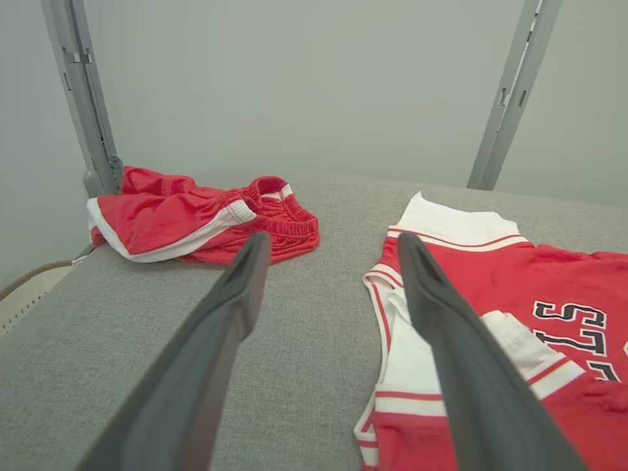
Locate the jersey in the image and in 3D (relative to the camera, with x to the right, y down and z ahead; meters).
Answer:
(625,288), at (0.313, 0.054, 0.302)

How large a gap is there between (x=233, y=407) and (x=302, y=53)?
723 mm

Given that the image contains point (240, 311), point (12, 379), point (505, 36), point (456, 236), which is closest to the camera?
point (240, 311)

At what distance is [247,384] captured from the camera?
9.10 inches

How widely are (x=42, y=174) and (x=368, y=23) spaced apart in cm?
74.5

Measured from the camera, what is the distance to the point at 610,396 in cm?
21.0

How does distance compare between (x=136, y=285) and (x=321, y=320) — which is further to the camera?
(x=136, y=285)

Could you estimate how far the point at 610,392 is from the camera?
21.1 cm

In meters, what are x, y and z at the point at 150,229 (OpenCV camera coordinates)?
(-0.156, -0.005, 0.307)

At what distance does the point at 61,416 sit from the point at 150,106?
789 millimetres

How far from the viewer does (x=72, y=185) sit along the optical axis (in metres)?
0.72

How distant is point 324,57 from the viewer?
27.89 inches

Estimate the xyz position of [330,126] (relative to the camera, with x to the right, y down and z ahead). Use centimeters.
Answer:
(4.0, -27.4, 79.1)

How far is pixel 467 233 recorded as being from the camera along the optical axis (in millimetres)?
380

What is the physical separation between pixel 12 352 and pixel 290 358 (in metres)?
0.22

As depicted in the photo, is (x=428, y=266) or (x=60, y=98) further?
(x=60, y=98)

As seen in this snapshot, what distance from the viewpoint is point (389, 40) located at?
67.6cm

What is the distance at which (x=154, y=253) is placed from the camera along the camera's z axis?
303 mm
